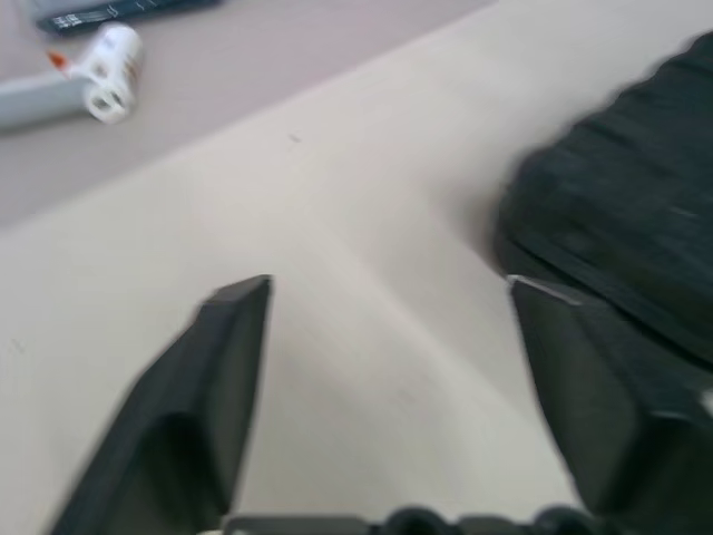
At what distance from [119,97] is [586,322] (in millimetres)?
326

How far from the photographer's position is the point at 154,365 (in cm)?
6.7

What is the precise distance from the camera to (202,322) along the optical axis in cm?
7.3

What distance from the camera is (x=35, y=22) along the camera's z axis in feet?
1.227

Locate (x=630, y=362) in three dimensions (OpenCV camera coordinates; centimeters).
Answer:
(4.0, 1.4, 6.4)

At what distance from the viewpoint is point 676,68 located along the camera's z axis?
0.270 meters

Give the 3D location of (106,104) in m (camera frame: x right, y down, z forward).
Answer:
(-0.173, -0.113, 0.300)

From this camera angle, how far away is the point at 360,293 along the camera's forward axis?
209 mm

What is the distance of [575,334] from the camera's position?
7.4 centimetres

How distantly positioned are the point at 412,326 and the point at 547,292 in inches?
4.52

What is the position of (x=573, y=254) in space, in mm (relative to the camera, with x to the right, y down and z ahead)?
(102, -6, 206)

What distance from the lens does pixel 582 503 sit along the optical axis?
7.4cm

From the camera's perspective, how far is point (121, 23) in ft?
1.235

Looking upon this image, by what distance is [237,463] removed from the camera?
0.075 meters
